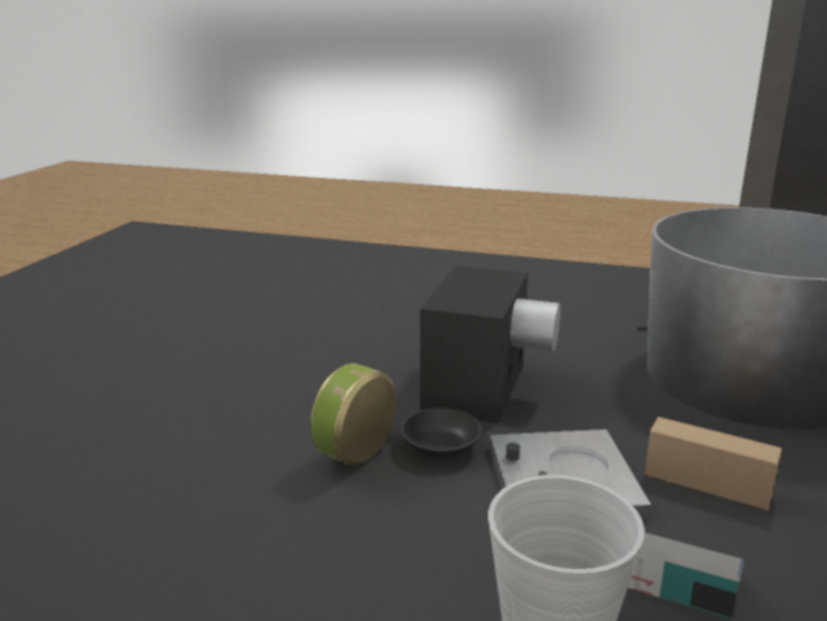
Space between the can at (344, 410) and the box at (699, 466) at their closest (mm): 222
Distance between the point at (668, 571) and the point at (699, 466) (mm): 139
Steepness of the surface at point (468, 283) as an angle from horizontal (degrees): 0
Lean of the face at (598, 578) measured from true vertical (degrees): 8
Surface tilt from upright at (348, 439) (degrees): 0
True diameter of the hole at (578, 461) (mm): 50
